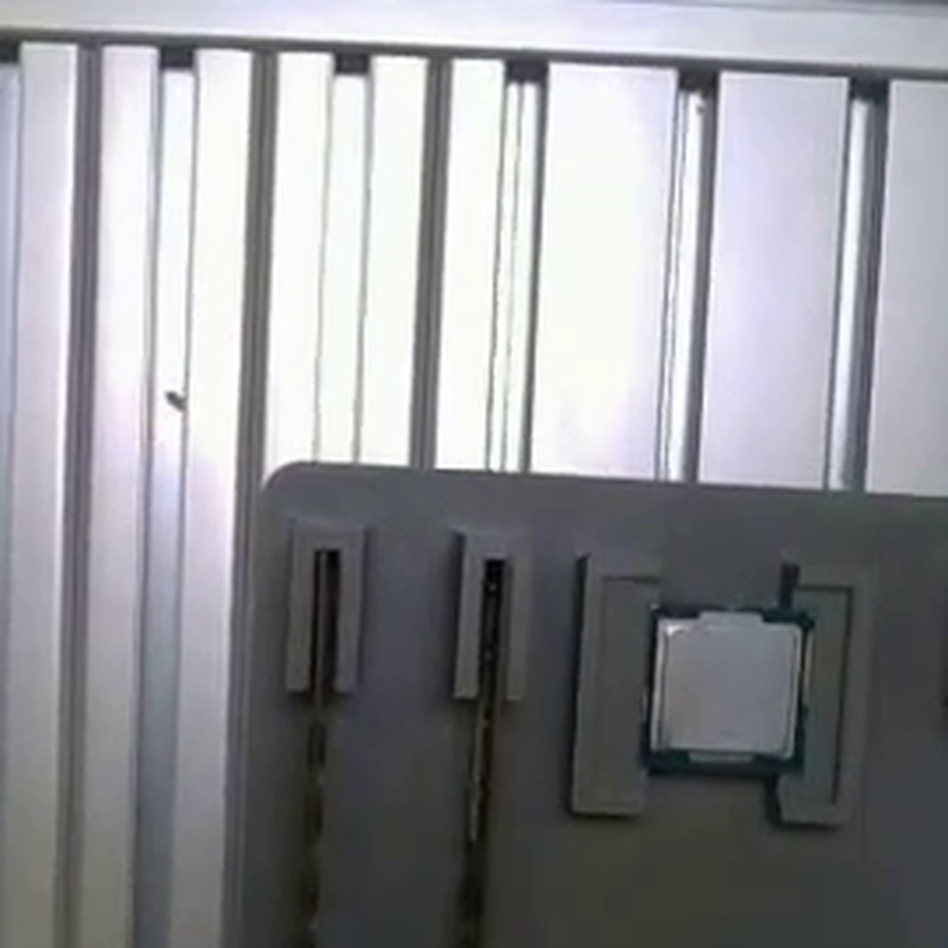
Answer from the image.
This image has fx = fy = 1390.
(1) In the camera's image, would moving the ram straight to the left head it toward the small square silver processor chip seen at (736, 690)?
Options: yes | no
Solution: no
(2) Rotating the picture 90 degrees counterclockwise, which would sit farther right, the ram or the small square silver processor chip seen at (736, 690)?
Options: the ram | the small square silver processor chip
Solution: the ram
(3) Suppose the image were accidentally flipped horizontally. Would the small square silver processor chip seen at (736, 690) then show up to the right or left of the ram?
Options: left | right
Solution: left
